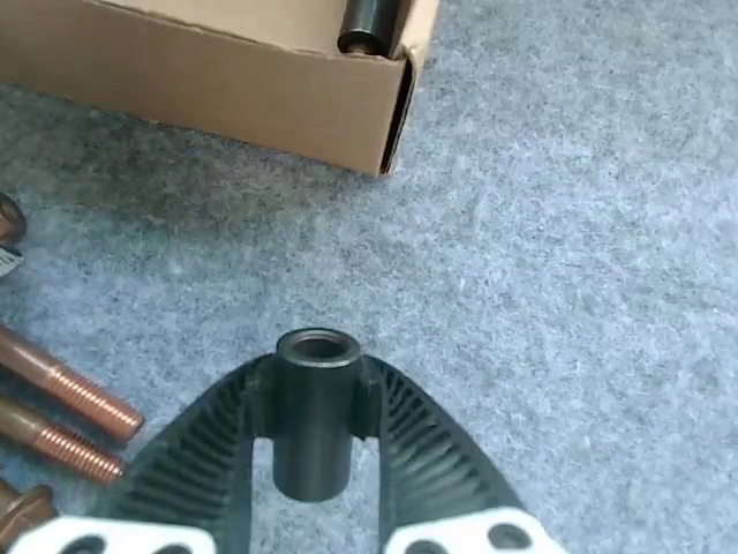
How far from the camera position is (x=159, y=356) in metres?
0.160

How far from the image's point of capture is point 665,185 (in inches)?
7.41

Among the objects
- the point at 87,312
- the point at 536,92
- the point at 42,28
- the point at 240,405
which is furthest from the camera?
the point at 536,92

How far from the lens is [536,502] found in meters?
0.159

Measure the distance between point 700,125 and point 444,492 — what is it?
18.1 centimetres

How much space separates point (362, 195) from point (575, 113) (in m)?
0.086

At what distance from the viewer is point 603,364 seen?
6.73 inches

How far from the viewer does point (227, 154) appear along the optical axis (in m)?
0.177

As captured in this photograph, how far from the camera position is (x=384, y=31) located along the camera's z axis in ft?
0.556

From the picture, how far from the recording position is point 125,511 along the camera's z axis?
3.03 inches

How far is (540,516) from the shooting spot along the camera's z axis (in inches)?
6.25

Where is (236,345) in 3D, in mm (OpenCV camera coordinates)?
(-45, 21, 162)

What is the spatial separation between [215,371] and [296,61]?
0.093 meters

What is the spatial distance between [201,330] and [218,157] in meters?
0.059

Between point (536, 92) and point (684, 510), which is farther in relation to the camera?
point (536, 92)

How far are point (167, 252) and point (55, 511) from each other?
0.080m

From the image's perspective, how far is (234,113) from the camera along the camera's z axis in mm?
158

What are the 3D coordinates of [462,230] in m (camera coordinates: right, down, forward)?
(0.028, -0.016, 0.178)

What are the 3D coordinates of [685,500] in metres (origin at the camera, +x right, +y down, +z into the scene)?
(0.096, 0.070, 0.163)

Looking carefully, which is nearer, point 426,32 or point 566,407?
point 426,32

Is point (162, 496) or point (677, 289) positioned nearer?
point (162, 496)

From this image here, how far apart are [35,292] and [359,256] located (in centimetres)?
10.1

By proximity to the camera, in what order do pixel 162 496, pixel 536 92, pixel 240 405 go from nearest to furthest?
pixel 162 496
pixel 240 405
pixel 536 92
